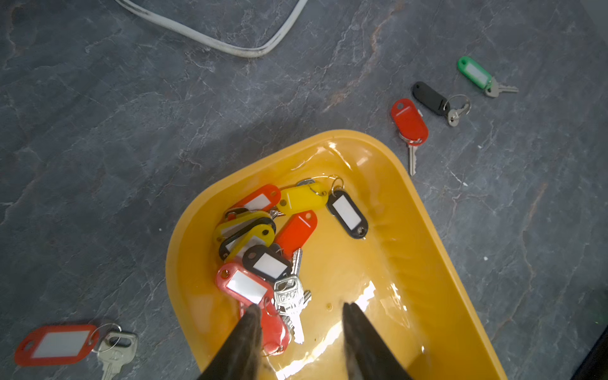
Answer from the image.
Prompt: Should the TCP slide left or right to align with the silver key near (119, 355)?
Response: It's left for the silver key near (119, 355).

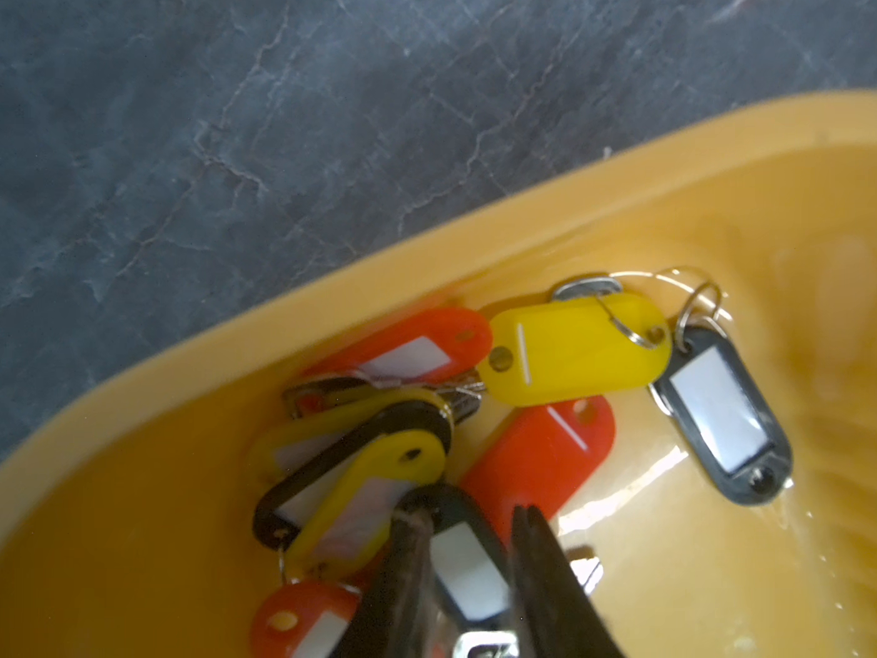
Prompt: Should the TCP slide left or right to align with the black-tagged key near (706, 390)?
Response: It's right for the black-tagged key near (706, 390).

